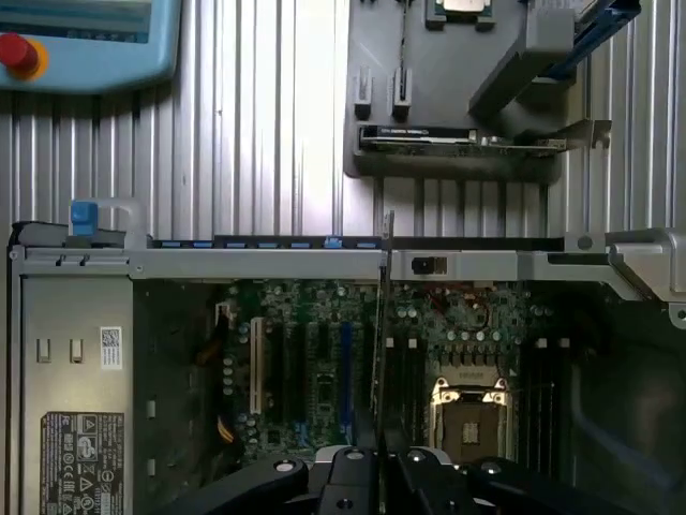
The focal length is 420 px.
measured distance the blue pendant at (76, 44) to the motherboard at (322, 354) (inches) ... 14.0
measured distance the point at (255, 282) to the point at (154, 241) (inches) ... 4.2
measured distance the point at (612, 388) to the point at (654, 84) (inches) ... 11.7
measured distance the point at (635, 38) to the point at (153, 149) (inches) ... 19.0
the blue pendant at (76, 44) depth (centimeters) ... 37.3
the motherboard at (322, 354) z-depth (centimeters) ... 39.5
